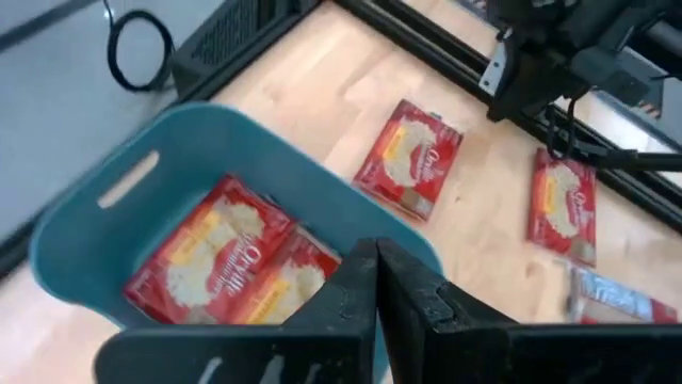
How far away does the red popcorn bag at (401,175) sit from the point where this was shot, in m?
That's 0.440 m.
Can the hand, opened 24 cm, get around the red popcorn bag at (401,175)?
Yes.
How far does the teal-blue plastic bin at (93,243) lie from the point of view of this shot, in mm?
The depth is 270 mm.
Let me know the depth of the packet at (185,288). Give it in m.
Around 0.318 m.
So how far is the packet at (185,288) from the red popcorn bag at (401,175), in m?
Estimated: 0.274 m.
